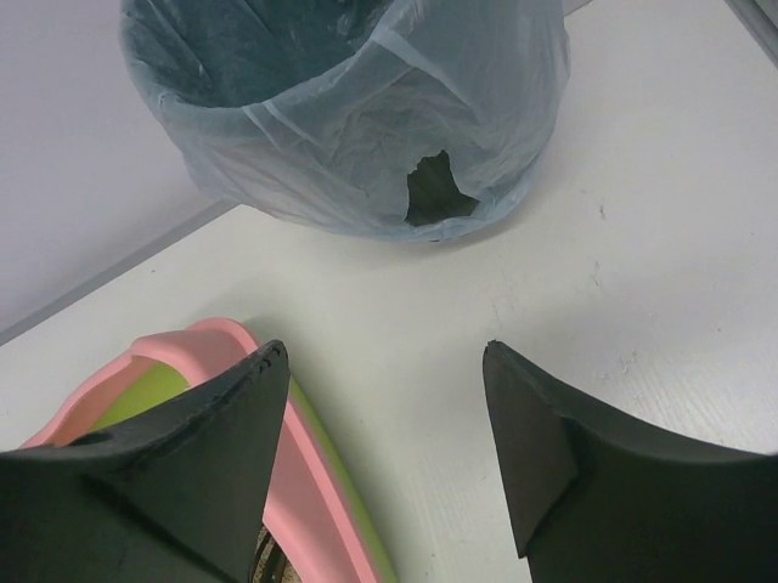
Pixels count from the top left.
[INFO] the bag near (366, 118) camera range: 23.9 cm.
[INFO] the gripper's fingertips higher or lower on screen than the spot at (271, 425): Higher.
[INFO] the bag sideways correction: 1.1 cm left.
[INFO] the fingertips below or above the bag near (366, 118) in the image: Below.
